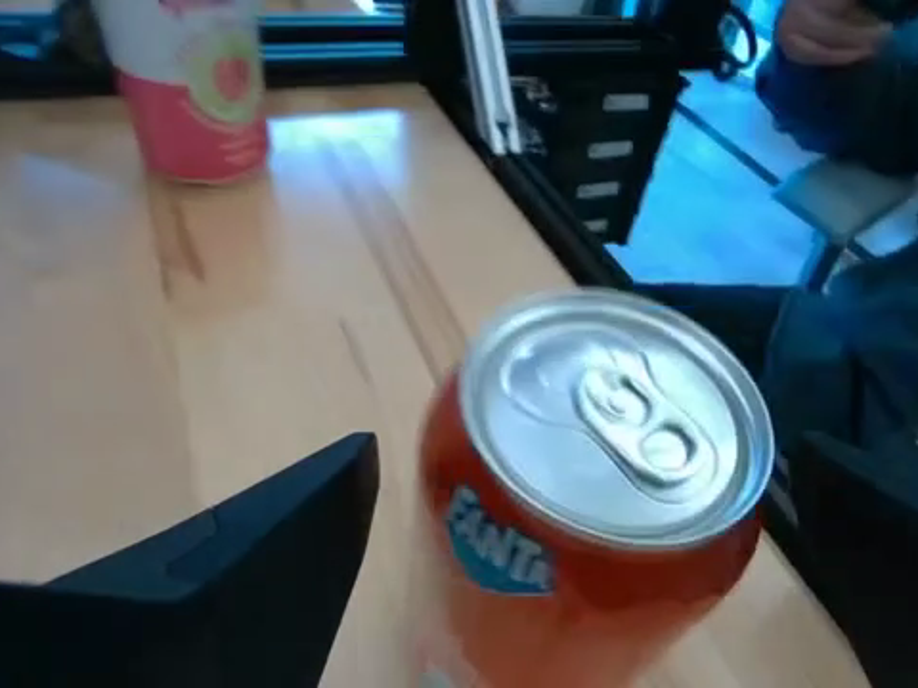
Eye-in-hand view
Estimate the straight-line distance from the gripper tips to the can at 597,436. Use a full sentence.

The distance from the fingertips to the can at 597,436 is 9 millimeters.

